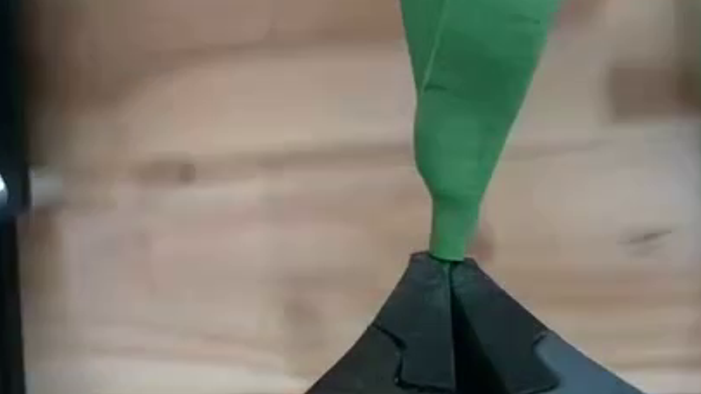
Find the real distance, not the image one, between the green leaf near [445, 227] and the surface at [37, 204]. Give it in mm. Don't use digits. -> one hundred eighty-six millimetres
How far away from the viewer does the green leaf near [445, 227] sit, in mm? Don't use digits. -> one hundred two millimetres
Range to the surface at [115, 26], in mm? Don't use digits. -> two hundred sixteen millimetres
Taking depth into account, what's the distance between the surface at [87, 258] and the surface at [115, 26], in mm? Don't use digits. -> eighty-eight millimetres
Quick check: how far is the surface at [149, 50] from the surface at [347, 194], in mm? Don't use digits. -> ninety-two millimetres
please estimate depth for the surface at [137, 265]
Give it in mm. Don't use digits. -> two hundred seventeen millimetres
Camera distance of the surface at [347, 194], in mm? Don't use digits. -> one hundred ninety-six millimetres
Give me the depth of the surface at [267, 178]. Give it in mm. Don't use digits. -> two hundred three millimetres
